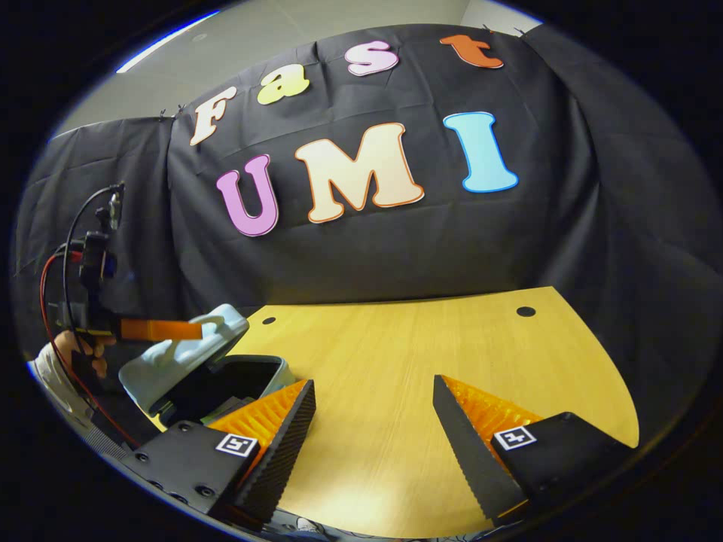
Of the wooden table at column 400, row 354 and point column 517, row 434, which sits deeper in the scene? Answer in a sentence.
The wooden table at column 400, row 354 is the farther one.
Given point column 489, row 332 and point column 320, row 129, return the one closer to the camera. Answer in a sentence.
Point column 489, row 332 is closer.
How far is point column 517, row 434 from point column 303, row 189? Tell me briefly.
Around 77.2 cm.
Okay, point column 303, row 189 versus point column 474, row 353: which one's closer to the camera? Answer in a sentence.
It's point column 474, row 353.
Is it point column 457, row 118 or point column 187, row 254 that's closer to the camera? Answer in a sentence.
Point column 457, row 118 is closer.
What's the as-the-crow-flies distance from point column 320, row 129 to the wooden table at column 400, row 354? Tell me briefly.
Estimated: 75.5 cm.
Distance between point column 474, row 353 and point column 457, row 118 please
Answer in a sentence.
The distance is about 71.3 cm.
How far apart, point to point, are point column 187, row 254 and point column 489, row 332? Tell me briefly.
Around 115.4 cm.
